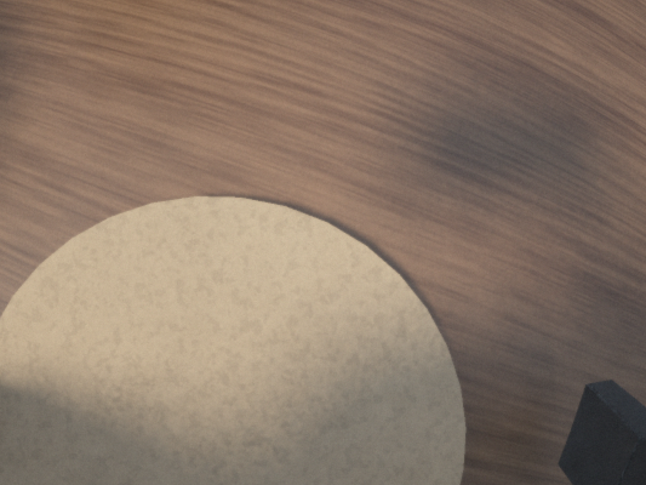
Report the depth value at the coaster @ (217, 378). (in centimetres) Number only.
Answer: 7.4
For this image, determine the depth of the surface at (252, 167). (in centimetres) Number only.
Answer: 8.6
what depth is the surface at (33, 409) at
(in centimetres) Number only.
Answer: 6.7
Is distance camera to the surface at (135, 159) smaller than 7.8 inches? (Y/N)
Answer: Y
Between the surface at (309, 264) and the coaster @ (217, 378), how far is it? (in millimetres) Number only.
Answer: 24
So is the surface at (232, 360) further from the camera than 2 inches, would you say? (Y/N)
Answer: Y
